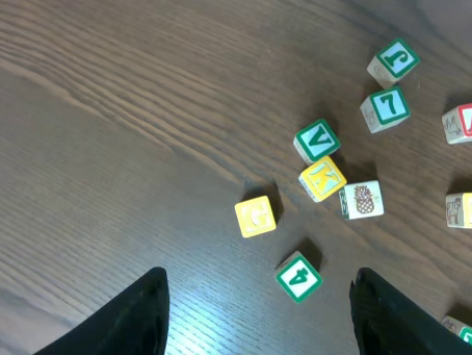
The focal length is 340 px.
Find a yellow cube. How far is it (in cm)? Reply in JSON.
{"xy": [322, 179], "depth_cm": 29.4}
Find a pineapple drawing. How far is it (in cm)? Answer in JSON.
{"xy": [362, 193], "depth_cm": 29.1}
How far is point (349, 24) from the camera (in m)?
0.345
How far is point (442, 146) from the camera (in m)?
0.324
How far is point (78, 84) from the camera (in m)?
0.348
